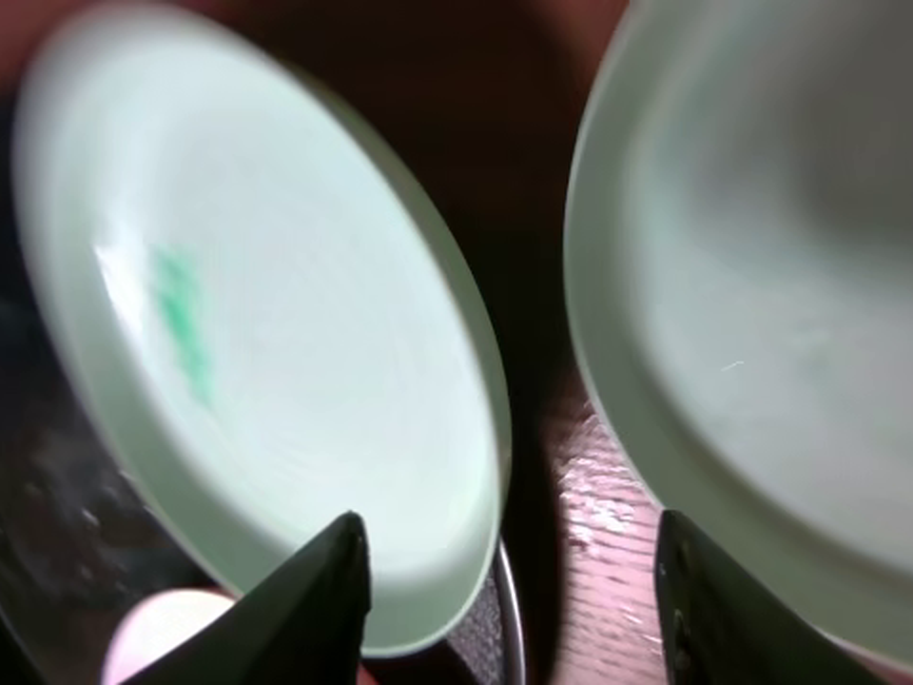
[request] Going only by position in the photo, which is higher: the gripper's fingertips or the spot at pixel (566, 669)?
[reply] The gripper's fingertips
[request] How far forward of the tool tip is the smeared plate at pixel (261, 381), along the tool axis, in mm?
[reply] About 126 mm
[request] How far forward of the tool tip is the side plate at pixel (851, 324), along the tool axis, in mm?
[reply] About 64 mm
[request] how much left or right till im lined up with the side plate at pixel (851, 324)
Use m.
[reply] 0.083 m right
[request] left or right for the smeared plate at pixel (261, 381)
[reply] Left
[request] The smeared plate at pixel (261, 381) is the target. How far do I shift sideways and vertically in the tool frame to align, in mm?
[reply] 89 mm left / 36 mm down
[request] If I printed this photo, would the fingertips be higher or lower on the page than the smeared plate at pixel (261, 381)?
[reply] Lower
